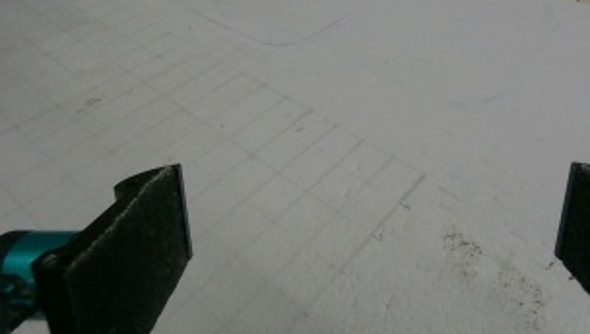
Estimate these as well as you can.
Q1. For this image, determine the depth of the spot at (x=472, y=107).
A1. 250 mm.

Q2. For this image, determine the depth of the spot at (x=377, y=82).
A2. 269 mm.

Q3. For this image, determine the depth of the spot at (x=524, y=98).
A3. 255 mm.

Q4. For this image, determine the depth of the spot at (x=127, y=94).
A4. 268 mm.

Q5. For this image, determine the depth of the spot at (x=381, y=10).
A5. 333 mm.

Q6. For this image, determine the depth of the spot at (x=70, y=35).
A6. 316 mm.

